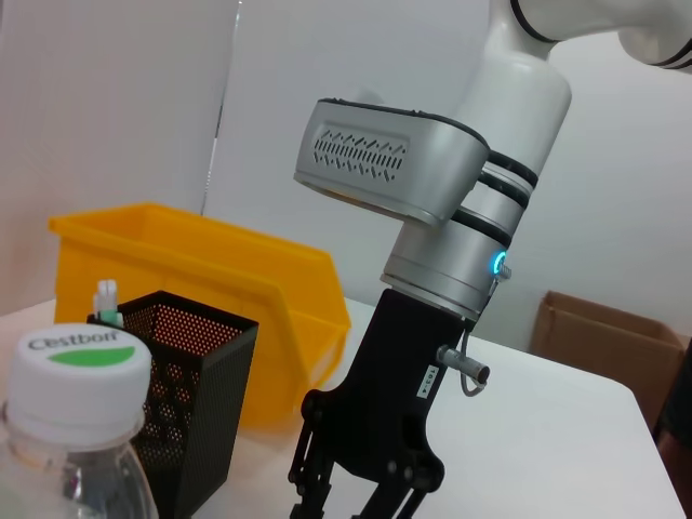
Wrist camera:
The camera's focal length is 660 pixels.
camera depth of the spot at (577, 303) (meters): 2.66
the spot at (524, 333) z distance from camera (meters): 2.81
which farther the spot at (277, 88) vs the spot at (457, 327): spot at (277, 88)
